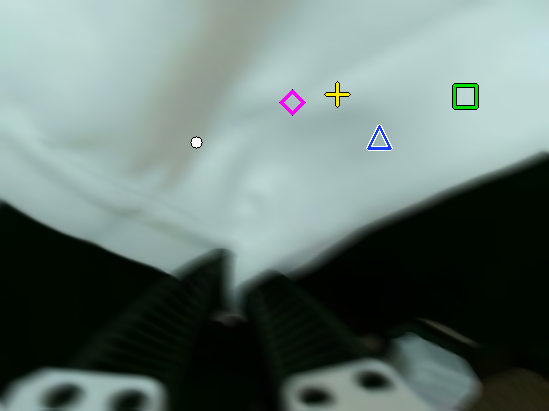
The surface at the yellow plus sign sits 13 centimetres from the camera.
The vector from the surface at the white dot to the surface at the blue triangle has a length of 7 centimetres.
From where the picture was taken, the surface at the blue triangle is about 14 centimetres away.
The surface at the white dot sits 14 centimetres from the camera.
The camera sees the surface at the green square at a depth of 14 centimetres.
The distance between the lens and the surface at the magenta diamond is 14 centimetres.
